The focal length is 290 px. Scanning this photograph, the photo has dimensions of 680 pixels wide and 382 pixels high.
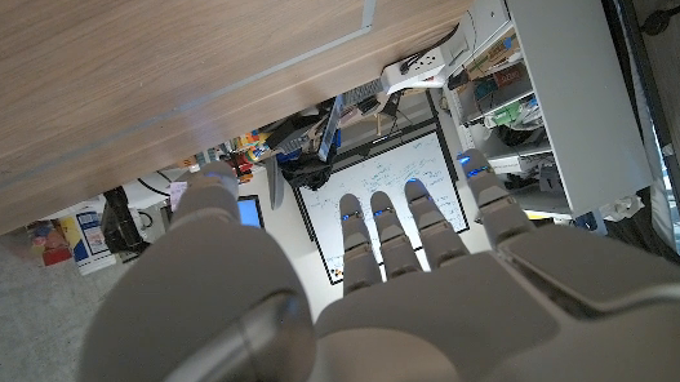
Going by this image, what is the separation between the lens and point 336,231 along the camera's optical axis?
2.262m

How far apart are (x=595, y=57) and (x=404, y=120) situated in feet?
3.698

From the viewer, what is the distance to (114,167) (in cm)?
61.6

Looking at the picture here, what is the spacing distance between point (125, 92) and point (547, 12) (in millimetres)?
1813

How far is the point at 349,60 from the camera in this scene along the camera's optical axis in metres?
0.564

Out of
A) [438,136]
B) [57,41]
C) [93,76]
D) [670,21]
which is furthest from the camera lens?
[438,136]

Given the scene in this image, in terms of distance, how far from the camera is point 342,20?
42.1 cm

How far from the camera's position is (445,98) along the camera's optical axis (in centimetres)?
232.9

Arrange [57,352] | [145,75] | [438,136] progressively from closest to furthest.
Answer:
1. [145,75]
2. [57,352]
3. [438,136]

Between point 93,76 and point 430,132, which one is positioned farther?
point 430,132

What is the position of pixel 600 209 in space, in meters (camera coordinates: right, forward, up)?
(1.399, 1.494, -0.093)

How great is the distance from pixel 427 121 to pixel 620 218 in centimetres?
128.9

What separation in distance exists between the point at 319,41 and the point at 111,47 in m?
0.263

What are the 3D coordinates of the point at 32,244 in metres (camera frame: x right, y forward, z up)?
(-1.040, 0.992, -0.168)

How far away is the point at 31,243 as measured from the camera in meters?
1.084

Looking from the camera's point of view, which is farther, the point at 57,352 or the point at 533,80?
the point at 533,80

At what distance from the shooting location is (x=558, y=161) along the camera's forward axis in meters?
1.446

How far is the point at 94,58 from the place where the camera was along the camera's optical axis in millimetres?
310

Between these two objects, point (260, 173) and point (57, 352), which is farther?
point (260, 173)

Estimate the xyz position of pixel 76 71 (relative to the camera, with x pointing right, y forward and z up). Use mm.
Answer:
(-280, 316, 116)

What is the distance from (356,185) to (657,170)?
1698mm

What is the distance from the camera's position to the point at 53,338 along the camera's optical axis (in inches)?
40.83

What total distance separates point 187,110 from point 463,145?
221.7cm
